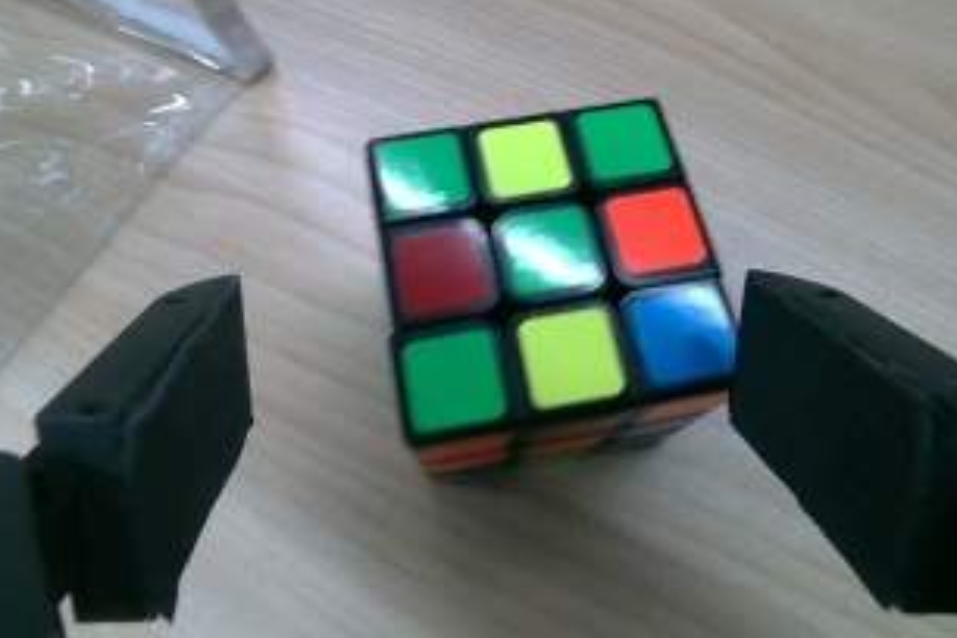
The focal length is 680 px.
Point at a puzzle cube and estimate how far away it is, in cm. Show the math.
Pixel: (561, 342)
Edges: (391, 311), (713, 263)
Apparent span = √((713 − 391)² + (311 − 263)²) = 326 px
Real span ≈ 5.6 cm
Depth = focal length × real span ÷ apparent span = 680 × 5.6 ÷ 326 = 11.7 cm
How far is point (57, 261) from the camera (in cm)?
18.0
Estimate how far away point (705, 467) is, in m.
0.153
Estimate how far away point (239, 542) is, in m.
0.151
